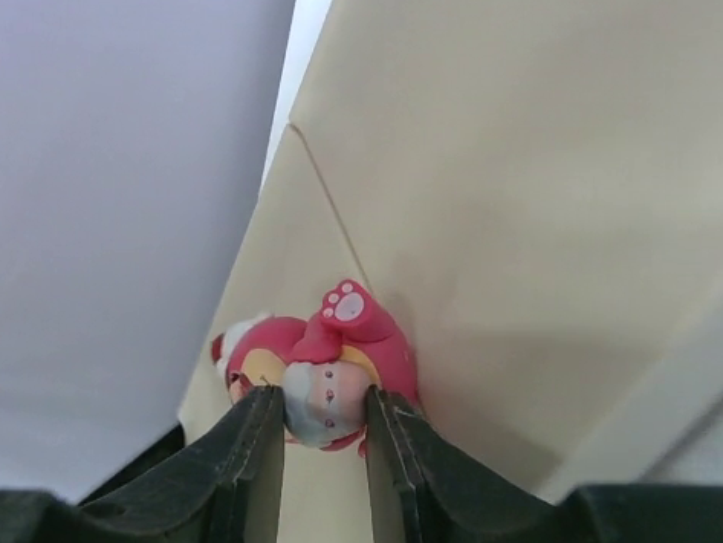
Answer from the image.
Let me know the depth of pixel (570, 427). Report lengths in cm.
About 12.9 centimeters from the camera.
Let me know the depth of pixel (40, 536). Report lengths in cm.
About 3.0 centimeters from the camera.
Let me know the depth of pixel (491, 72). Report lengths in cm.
About 17.0 centimeters from the camera.
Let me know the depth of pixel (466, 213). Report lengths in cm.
About 16.9 centimeters from the camera.
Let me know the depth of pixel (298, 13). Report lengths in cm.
About 42.8 centimeters from the camera.
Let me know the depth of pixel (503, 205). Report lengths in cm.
About 15.7 centimeters from the camera.
